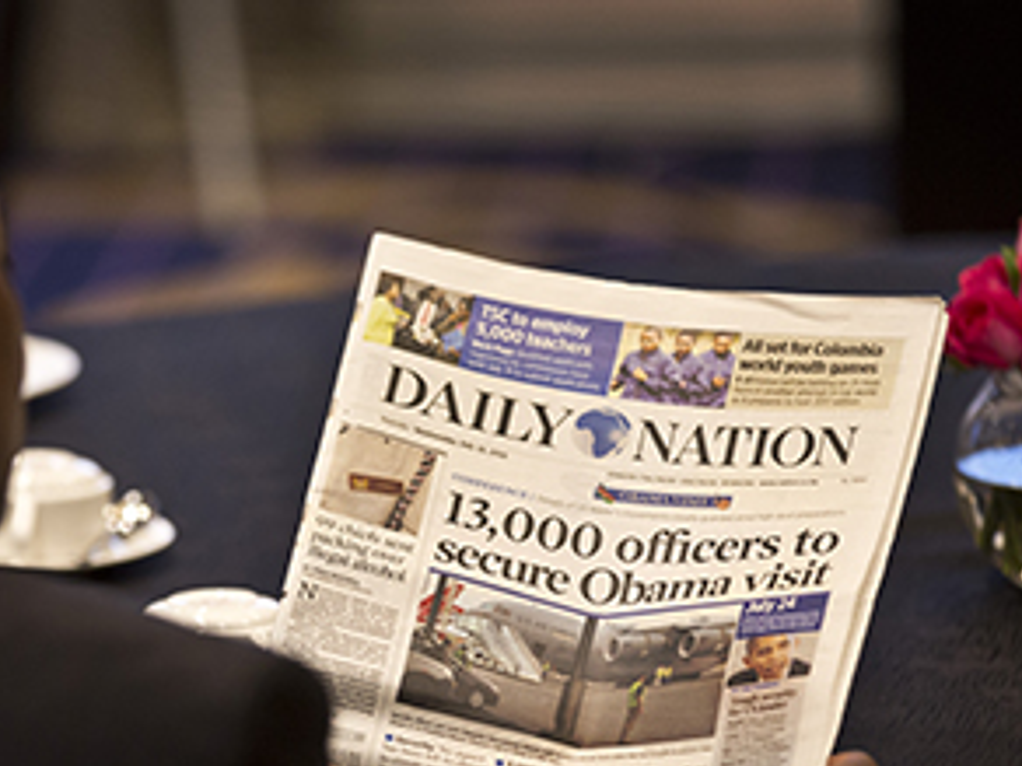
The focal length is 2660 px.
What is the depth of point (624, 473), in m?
1.351
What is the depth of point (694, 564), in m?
1.324
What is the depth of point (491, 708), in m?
1.299
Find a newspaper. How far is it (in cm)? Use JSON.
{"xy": [596, 557], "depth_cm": 132.7}
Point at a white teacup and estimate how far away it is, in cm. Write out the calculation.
Pixel: (222, 613)
Edge pixels: (148, 606), (274, 617)
Size in pixels = sqrt((274 - 148)^2 + (617 - 606)^2) = 126 px
Actual size: about 6.8 cm
Depth = focal length * actual size / size in pixels = 2660 * 6.8 / 126 = 143.6 cm
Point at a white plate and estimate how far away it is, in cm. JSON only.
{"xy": [99, 557], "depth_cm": 160.8}
